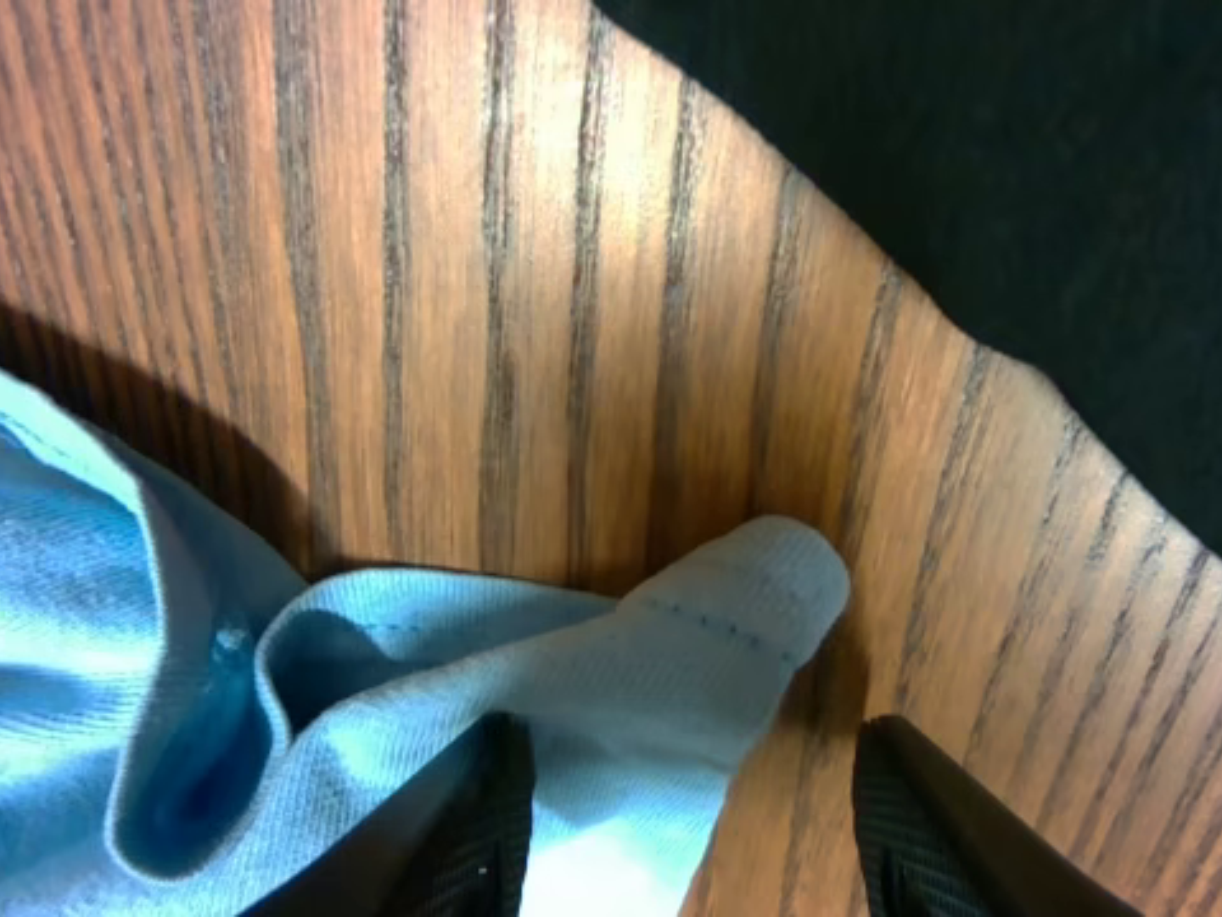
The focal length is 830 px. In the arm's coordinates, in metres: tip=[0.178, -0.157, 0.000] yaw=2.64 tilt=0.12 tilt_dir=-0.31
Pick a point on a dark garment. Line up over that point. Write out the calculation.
Dark garment: pixel (1182, 187)
Going straight down, the gripper lands at: (688, 758)
Error right in the image ≈ 0.041 m
Error up in the image ≈ 0.063 m
Image right, in the arm's axes = (cos(yaw), sin(yaw)) = (cos(2.64), sin(2.64)) = (-0.877, 0.481)
Image up, in the arm's axes = (-sin(yaw), cos(yaw)) = (-0.481, -0.877)
Move = error right × image right + error up × image up = 0.041 × (-0.877, 0.481) + 0.063 × (-0.481, -0.877) = (-0.066, -0.036) m
New position = tip + move = (0.178, -0.157) + (-0.066, -0.036) = (0.112, -0.193) m
Length of the move = √((-0.066)² + (-0.036)²) = 0.075 m
Lined up already (within 0.02 m)? 0.075 ≥ 0.02, so no
